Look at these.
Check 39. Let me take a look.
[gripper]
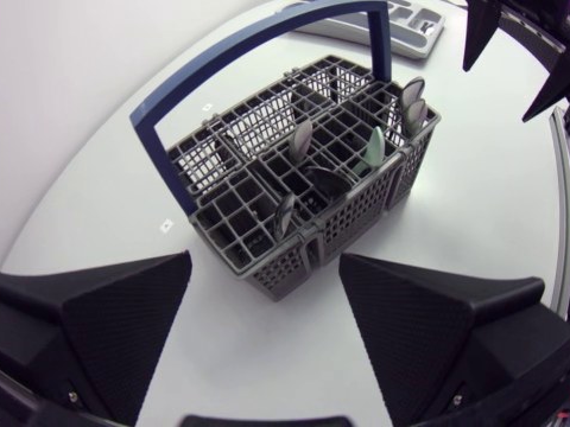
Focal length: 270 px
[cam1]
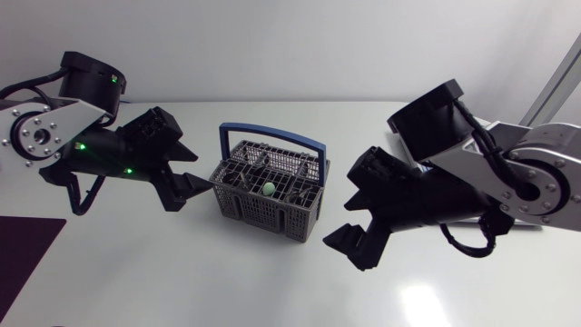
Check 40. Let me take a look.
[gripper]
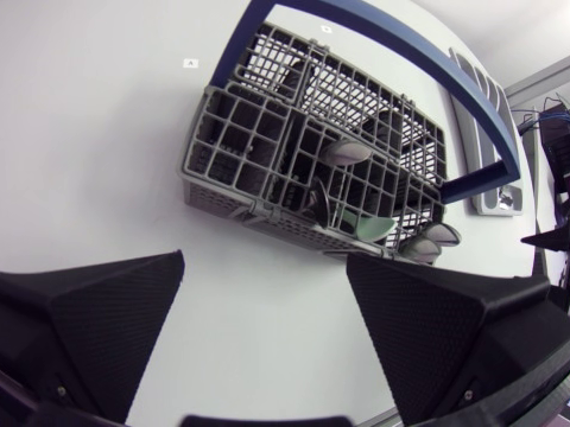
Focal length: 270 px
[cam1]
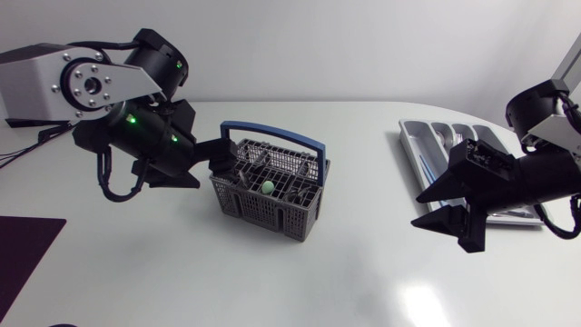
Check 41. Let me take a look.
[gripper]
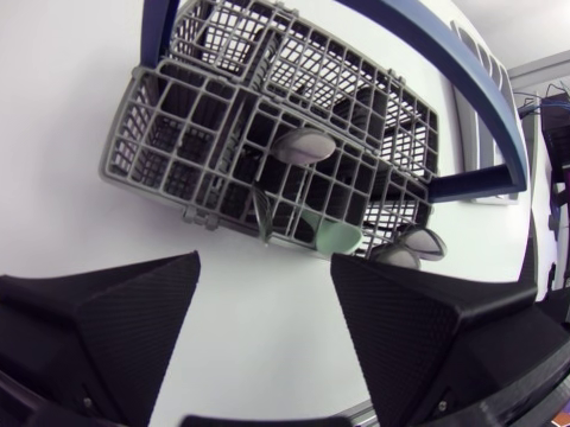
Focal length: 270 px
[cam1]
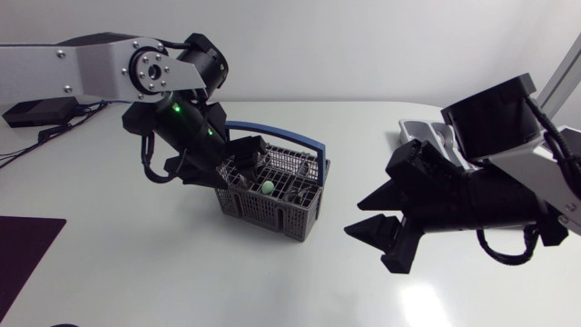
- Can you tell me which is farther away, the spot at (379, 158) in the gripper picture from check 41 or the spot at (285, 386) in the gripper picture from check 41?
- the spot at (285, 386) in the gripper picture from check 41
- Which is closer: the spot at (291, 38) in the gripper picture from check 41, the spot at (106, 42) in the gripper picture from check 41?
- the spot at (291, 38) in the gripper picture from check 41
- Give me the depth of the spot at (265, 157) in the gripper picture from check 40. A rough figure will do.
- around 0.17m
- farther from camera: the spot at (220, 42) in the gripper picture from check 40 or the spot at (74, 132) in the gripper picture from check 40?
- the spot at (220, 42) in the gripper picture from check 40
